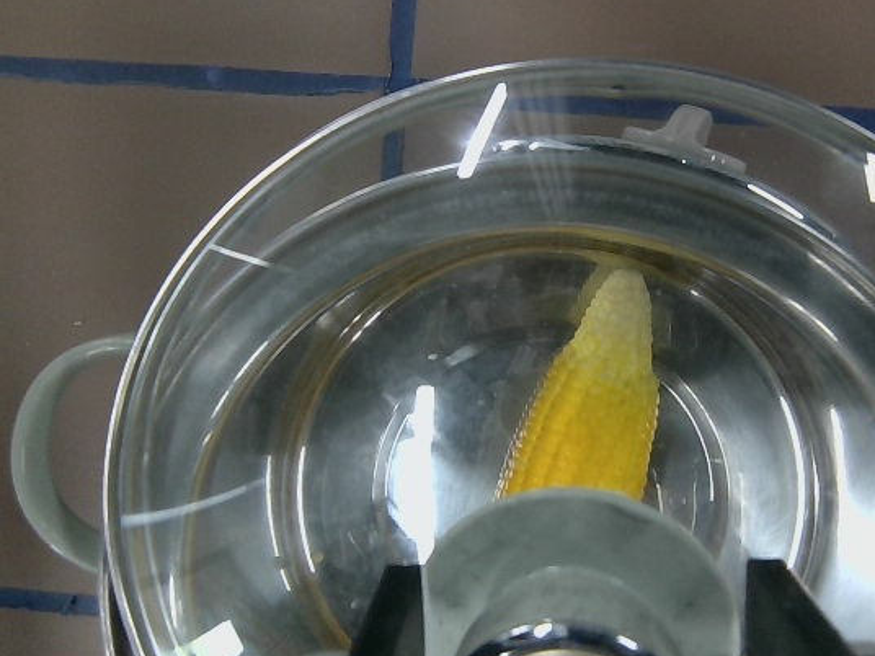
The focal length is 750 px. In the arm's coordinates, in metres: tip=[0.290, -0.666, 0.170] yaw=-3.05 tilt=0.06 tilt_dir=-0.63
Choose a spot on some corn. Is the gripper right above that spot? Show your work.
Corn: at (588, 405)
Spot straight below the gripper: (583, 599)
Gap right in the image ≈ 0.005 m
Gap up in the image ≈ 0.028 m
Image right, in the arm's axes = (cos(yaw), sin(yaw)) = (cos(-3.05), sin(-3.05)) = (-0.996, -0.091)
Image up, in the arm's axes = (-sin(yaw), cos(yaw)) = (0.091, -0.996)
Move = gap right · image right + gap up · image up = 0.005 · (-0.996, -0.091) + 0.028 · (0.091, -0.996) = (-0.002, -0.028) m
Target = tip + move = (0.290, -0.666) + (-0.002, -0.028) = (0.288, -0.694) m
Distance to move = √((-0.002)² + (-0.028)²) = 0.028 m
Lined up (within 0.02 m)? 0.028 ≥ 0.02, so no
